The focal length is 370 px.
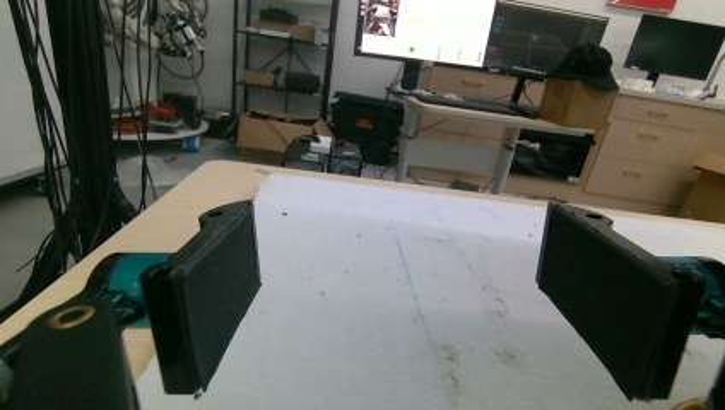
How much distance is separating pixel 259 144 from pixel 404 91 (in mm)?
1260

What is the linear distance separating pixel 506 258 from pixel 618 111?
2.911m

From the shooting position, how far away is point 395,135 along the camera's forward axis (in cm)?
283.0

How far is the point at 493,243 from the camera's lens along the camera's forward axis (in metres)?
0.357

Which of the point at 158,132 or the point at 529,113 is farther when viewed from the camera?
the point at 158,132

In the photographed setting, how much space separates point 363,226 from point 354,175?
1474mm

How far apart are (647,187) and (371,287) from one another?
3.270 metres

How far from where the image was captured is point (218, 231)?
81mm

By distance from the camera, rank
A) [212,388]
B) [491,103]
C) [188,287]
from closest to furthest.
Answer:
[188,287]
[212,388]
[491,103]

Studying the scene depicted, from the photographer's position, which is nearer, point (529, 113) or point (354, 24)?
point (529, 113)

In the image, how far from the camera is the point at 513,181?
2852mm

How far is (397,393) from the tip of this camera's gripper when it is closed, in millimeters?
108

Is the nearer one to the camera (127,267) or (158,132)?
(127,267)

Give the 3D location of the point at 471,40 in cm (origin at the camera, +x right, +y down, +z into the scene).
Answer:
(50.1, -76.4, 171.0)

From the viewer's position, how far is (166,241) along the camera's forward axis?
0.991 feet

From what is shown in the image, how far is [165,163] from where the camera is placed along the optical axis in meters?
2.371

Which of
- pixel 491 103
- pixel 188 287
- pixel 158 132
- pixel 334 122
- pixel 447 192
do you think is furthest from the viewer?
pixel 334 122

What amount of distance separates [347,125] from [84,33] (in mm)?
2004

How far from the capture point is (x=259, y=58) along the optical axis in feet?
10.431

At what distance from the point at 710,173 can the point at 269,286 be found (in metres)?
3.371

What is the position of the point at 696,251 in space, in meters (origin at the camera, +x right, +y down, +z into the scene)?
(0.375, 0.053, 0.414)

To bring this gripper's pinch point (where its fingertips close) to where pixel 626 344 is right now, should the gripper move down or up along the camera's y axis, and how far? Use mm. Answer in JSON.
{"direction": "down", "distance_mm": 20}

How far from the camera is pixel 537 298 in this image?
0.278 meters

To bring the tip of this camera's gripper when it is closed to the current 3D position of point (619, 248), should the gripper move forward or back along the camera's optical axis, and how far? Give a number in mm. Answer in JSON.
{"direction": "back", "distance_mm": 38}

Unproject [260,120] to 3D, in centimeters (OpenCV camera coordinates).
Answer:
(-69.6, -57.9, 253.1)

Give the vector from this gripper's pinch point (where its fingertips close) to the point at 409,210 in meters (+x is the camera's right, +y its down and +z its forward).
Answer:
(0.041, -0.001, 0.288)

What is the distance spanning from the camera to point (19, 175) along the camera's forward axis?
1772mm
